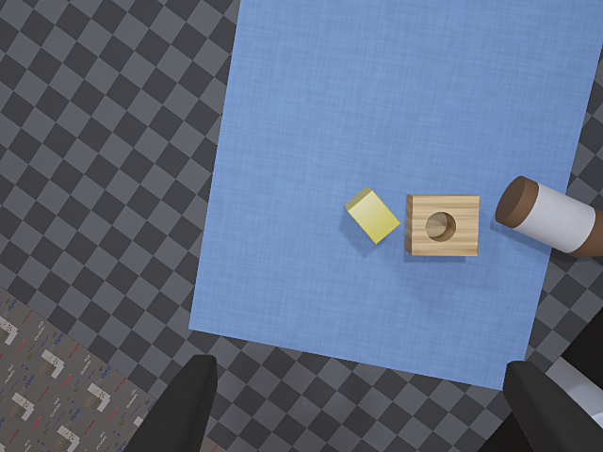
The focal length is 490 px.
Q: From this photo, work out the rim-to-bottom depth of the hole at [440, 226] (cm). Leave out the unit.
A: 3.9
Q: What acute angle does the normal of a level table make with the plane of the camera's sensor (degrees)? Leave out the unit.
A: 83
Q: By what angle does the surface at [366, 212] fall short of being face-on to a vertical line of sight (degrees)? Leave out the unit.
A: 0
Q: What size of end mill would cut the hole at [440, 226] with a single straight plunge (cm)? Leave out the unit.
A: 3.1
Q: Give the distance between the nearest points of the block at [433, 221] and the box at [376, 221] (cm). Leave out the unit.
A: 1.7
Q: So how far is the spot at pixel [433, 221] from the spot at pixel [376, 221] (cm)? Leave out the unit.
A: 10.8
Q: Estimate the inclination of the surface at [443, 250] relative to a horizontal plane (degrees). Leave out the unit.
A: 0
